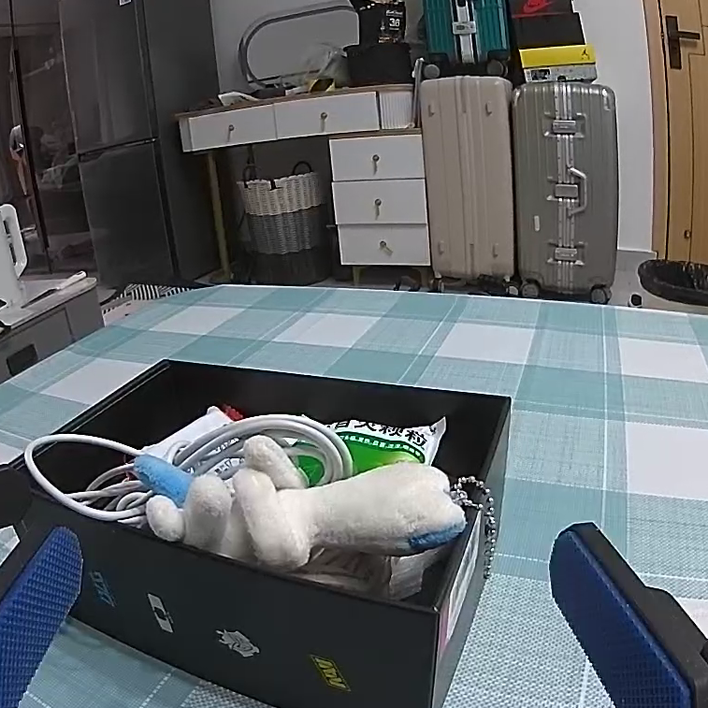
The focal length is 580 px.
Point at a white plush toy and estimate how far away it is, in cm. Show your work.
Pixel: (266, 516)
Edges: (189, 488), (457, 535)
Apparent span = √((457 − 189)² + (535 − 488)²) = 272 px
True span ≈ 7.5 cm
Distance from the camera = focal length × true span / apparent span = 580 × 7.5 / 272 = 16.0 cm
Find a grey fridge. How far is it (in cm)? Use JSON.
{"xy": [136, 36], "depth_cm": 194.5}
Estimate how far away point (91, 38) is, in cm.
203.0
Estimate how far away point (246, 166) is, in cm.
239.9
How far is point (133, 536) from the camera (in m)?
0.165
